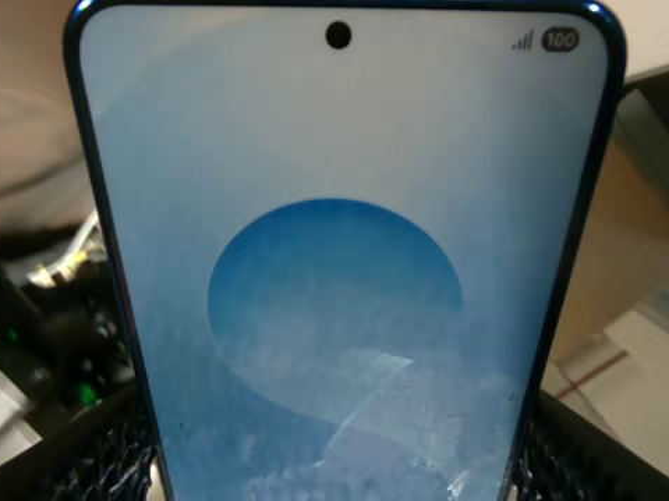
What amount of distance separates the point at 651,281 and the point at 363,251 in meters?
1.07

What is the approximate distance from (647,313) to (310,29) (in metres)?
3.43

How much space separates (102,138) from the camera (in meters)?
0.07

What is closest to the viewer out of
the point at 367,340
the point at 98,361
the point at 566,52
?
the point at 566,52

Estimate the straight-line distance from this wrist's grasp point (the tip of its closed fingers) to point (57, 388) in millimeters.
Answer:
460

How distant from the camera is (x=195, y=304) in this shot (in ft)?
0.26

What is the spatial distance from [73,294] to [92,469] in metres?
0.50

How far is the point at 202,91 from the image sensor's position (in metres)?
0.07

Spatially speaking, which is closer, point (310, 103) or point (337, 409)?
point (310, 103)

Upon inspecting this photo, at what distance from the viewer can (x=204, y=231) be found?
74 millimetres

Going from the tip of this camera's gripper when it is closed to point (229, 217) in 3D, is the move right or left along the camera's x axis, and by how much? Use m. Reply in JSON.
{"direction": "left", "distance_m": 0.017}

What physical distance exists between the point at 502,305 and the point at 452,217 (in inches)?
0.73

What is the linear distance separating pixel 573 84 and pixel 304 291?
52mm

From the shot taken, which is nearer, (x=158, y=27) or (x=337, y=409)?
(x=158, y=27)

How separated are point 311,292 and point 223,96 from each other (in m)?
0.03

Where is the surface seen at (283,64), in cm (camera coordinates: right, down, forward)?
(-0.7, -2.6, 6.4)

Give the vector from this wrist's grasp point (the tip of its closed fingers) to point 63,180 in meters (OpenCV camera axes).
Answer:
(-0.289, -0.109, 0.387)

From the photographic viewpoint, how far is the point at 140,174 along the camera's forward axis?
0.234ft

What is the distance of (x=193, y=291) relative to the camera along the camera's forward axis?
7.8 cm

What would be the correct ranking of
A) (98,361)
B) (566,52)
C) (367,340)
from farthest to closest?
(98,361), (367,340), (566,52)

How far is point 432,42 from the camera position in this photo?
6.1cm

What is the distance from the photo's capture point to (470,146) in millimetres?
67

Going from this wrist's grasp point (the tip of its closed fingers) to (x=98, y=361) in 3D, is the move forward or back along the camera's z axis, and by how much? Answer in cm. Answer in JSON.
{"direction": "forward", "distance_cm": 36.8}

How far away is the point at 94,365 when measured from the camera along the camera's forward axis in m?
0.46

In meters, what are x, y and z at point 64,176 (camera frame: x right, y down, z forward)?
(-0.285, -0.079, 0.479)

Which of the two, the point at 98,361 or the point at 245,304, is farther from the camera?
the point at 98,361

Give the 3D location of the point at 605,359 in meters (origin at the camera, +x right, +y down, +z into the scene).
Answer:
(1.926, 0.777, 3.170)
